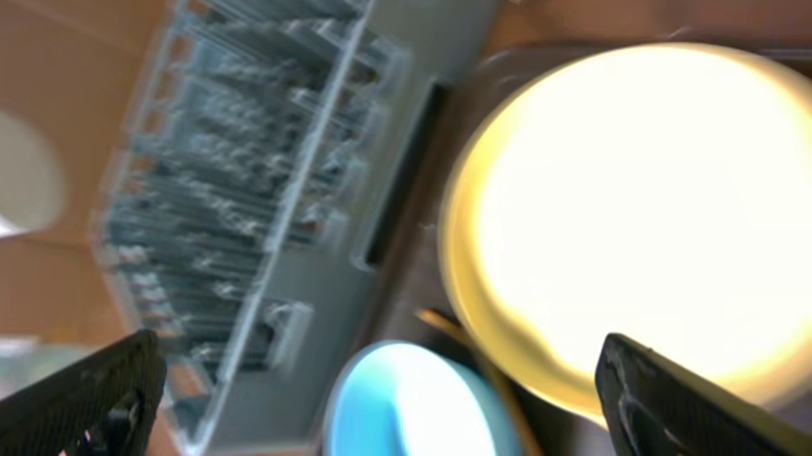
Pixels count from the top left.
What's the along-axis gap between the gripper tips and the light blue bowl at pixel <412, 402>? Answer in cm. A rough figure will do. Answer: About 14 cm.
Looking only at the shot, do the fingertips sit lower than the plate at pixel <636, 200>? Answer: Yes.
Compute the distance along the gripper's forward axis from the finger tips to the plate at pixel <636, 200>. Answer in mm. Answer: About 137 mm.
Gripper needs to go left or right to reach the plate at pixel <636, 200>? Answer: Right.
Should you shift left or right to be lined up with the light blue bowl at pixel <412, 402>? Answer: Right.
